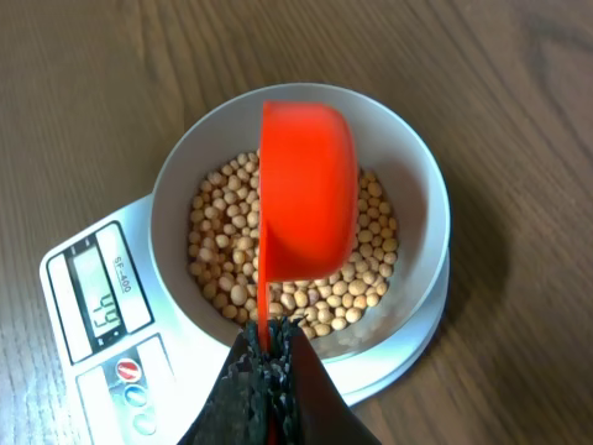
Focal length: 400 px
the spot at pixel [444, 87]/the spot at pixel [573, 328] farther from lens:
The spot at pixel [444, 87].
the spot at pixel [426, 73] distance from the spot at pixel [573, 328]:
175 mm.
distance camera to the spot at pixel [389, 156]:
184 mm.
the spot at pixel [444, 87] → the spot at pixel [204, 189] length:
180 mm.
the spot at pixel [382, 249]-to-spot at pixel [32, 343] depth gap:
41 mm.
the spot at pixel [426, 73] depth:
278 mm.
